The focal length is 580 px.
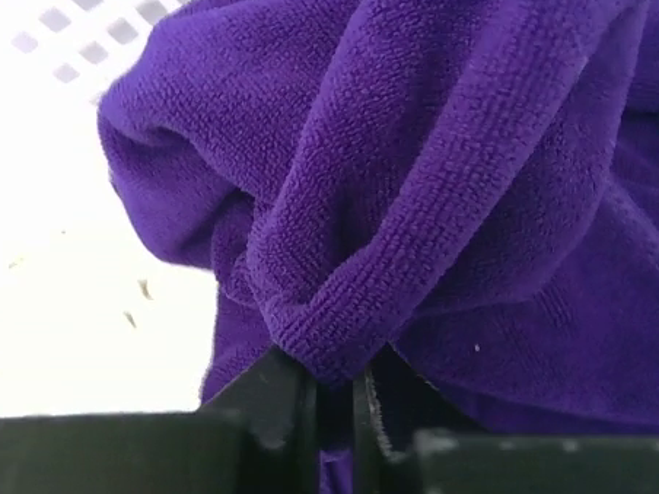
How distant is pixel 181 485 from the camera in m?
0.032

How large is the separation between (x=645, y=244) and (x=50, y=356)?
0.212 m

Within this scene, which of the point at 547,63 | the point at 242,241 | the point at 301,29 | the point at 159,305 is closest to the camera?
the point at 547,63

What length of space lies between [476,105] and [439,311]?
0.040m

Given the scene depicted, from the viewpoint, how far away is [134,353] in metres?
0.216

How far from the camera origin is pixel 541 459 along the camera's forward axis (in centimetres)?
3.2

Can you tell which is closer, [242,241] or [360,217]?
[360,217]

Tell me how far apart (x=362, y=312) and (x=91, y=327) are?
0.165 m

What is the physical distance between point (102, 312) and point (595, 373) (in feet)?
0.578

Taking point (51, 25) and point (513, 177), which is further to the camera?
point (51, 25)

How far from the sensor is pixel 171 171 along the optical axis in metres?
0.127

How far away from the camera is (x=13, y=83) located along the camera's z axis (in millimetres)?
149

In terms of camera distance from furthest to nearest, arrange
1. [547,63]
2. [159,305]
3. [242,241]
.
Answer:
[159,305], [242,241], [547,63]

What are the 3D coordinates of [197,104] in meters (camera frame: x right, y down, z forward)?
(-0.025, -0.027, 0.108)

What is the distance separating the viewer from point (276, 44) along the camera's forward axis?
0.353 ft

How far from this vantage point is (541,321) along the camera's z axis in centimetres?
12.3

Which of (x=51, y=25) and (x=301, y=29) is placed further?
(x=51, y=25)

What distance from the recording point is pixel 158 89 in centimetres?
11.2

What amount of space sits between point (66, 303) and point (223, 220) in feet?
0.422

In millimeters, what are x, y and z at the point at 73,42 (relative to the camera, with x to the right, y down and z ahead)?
(-65, -52, 146)

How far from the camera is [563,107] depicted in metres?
0.098

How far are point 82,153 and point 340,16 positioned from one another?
0.360 feet

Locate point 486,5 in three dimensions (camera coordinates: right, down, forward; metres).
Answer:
(0.024, -0.038, 0.088)
